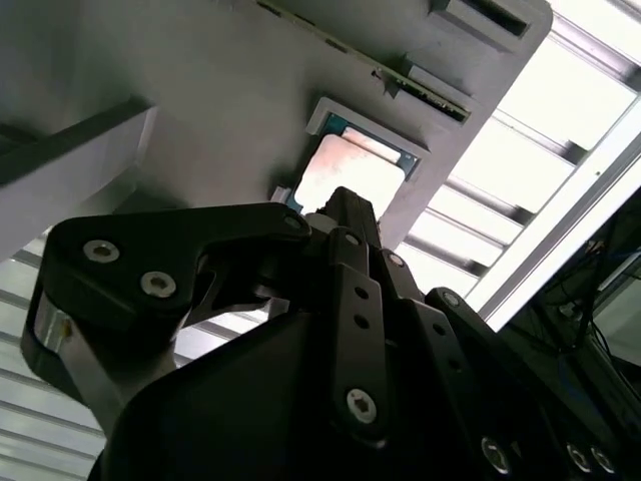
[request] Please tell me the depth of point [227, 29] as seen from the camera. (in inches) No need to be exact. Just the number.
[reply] 7
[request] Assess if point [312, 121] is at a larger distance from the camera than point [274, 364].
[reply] yes
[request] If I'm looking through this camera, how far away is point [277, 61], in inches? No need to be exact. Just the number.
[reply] 7
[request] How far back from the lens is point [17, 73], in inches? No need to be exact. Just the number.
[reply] 7
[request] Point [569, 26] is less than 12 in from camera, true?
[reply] yes
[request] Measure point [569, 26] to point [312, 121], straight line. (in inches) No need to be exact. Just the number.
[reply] 5
